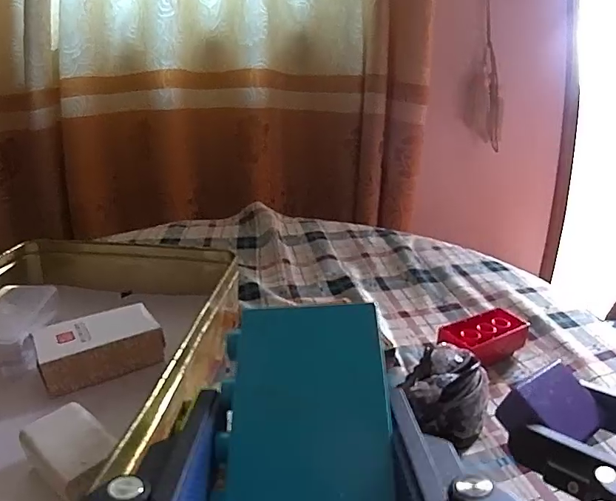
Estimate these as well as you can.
Q: Report the depth value at the spot at (603, 212).
A: 183.0cm B: 129.1cm
A: B
Q: So how far is the spot at (166, 9) from the spot at (267, 379)?
A: 114.6cm B: 67.9cm
A: B
Q: What's the length of the vector from the spot at (6, 134) to the spot at (267, 104)?
A: 9.9cm B: 45.3cm C: 21.2cm
A: B
Q: how about the spot at (267, 379), is it farther than 4cm from the camera
A: Yes B: No
A: A
Q: What distance separates the spot at (267, 104) from the camera?
A: 33.9cm B: 70.7cm C: 16.3cm D: 7.8cm
A: B
Q: Determine the distance from the spot at (603, 212) to the spot at (303, 491).
A: 75.4cm B: 328.6cm C: 157.4cm D: 686.2cm
A: C
Q: Pick the farther one: the spot at (38, 379) or the spot at (166, 9).
A: the spot at (166, 9) B: the spot at (38, 379)
A: A
Q: Could you estimate how far the spot at (6, 134) is from the camera?
A: 114.2cm B: 34.9cm C: 63.2cm
A: C
